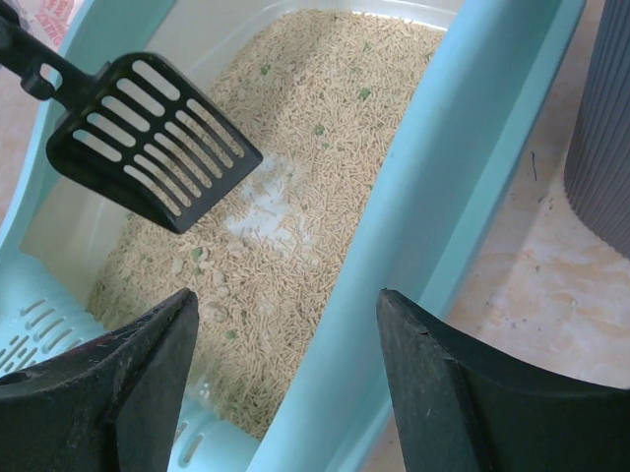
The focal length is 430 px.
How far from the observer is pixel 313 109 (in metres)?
0.388

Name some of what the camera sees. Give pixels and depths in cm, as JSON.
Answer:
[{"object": "scoop", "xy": [153, 138], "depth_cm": 27.9}]

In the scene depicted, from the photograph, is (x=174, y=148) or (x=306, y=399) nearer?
(x=306, y=399)

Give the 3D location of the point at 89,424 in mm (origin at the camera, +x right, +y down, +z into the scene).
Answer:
(-38, 31, 69)

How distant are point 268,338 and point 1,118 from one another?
20.75 inches

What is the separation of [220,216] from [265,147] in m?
0.078

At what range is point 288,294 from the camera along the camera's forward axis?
0.341 metres

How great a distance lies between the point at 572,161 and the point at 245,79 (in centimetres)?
29.5

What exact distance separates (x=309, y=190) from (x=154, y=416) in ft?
0.921

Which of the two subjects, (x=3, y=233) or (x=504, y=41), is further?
(x=3, y=233)

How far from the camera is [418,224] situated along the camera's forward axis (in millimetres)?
197

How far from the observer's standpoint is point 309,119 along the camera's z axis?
1.270 ft

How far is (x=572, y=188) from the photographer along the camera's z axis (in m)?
0.285

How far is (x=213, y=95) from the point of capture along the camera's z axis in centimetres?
42.6

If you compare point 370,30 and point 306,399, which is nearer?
point 306,399

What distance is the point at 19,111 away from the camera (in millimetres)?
565

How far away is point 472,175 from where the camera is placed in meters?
0.224

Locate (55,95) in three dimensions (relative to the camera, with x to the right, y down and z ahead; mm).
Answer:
(-149, -80, 237)
